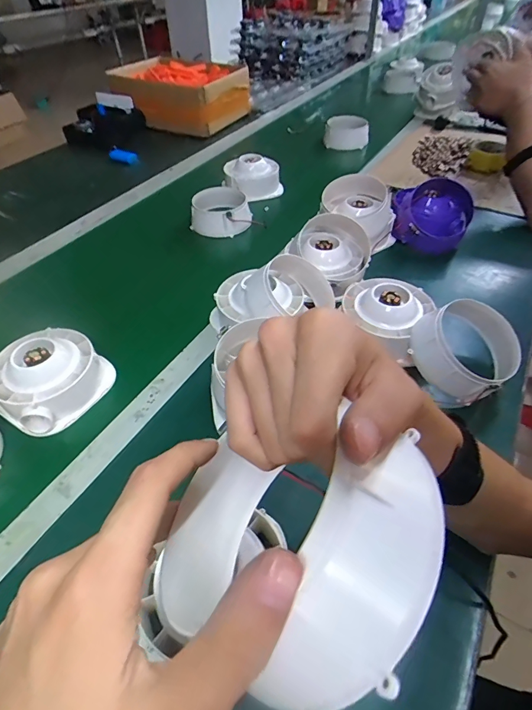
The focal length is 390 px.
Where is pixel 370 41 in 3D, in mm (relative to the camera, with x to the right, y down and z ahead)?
(442, -1322, 1653)

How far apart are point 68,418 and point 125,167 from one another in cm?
78.1

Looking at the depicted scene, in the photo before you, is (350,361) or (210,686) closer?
(210,686)

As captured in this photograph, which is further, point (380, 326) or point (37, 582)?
point (380, 326)

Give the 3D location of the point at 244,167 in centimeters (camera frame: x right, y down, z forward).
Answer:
(-4.9, -42.4, 88.7)

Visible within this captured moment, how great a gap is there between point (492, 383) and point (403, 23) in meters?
2.19

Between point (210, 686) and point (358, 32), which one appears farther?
point (358, 32)

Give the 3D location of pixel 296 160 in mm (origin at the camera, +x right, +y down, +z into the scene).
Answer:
(93, -593, 1194)

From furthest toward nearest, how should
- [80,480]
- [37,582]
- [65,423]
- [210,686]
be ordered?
[65,423]
[80,480]
[37,582]
[210,686]

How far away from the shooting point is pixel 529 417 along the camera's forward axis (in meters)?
1.16

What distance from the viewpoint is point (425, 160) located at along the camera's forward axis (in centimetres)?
94.9

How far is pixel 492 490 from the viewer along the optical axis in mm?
319

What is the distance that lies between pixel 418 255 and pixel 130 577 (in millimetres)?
721

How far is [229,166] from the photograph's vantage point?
2.970 feet

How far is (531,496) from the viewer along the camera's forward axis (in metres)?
0.32

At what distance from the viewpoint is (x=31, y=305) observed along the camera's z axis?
774 millimetres

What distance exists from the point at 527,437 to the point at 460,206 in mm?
842

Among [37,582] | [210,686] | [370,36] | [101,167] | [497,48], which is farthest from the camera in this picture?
[370,36]

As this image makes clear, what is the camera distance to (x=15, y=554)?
0.39 m

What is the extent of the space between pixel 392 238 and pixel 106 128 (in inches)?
35.36

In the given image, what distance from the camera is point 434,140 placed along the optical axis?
102.4 cm

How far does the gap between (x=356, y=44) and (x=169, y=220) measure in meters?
1.51

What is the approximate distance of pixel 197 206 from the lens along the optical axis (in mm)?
786
